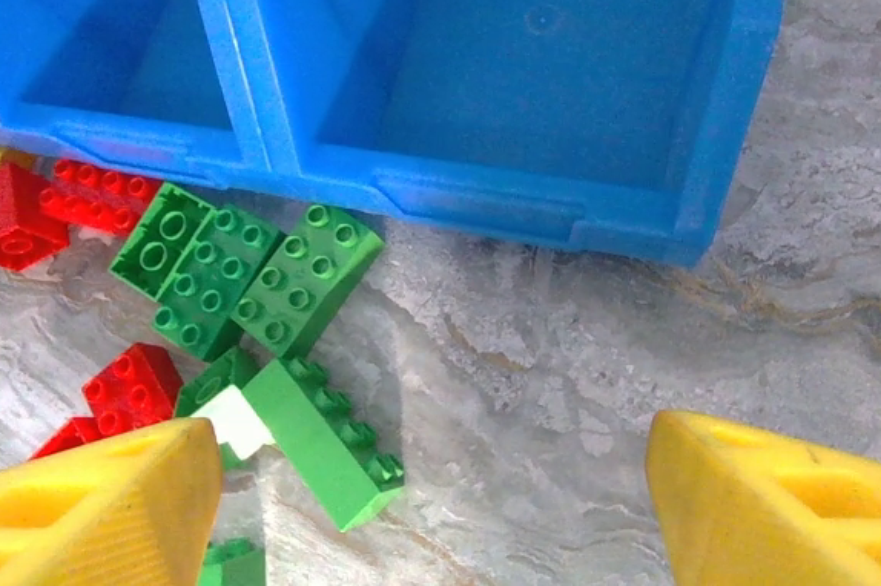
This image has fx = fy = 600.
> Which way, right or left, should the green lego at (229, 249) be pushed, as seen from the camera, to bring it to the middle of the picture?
right
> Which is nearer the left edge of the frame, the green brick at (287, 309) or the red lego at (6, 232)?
the red lego
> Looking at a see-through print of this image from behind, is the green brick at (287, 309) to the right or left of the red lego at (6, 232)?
left
